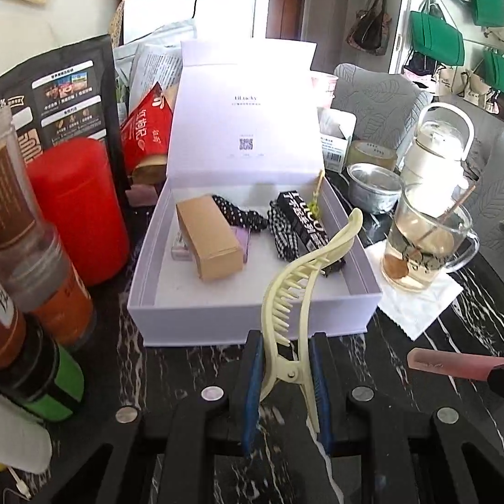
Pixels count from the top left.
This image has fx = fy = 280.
In reality, the tan carton is 45 millimeters wide.
Comparing how far the tan carton and the white kettle are from the camera, the nearer is the tan carton.
The red canister is at a depth of 216 millimeters.
Measured from the camera, the farther of the black stick box at (306, 225) and the open white box at (239, 318) is the black stick box.
